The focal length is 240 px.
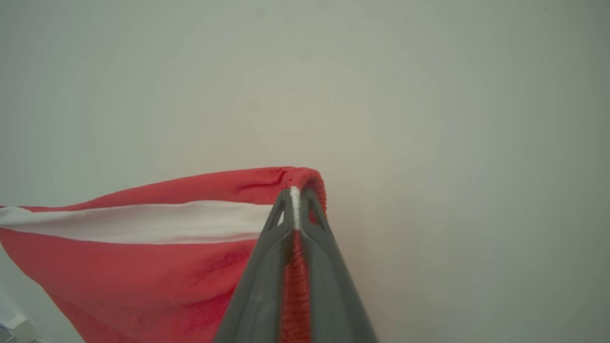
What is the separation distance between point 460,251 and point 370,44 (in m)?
0.221

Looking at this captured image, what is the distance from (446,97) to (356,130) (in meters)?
0.082

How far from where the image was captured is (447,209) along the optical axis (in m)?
0.219

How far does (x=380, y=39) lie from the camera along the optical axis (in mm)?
195

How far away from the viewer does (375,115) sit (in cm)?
21.6

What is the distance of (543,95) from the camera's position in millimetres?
169

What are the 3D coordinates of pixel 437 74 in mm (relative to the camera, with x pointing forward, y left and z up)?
(187, -108, 94)

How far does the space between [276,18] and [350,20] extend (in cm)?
12.0

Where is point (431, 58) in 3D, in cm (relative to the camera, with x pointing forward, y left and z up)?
(18.5, -10.2, 10.6)

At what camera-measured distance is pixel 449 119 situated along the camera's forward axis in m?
0.195

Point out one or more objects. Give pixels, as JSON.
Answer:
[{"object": "garment", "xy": [143, 271]}]

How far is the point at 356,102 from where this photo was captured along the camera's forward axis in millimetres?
228

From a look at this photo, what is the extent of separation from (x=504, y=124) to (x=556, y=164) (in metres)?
0.054

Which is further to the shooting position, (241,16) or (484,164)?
(241,16)

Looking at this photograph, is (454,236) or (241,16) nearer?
(454,236)

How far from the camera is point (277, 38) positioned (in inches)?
11.39

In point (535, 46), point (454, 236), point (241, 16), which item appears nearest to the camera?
point (535, 46)

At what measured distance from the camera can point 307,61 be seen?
269 mm
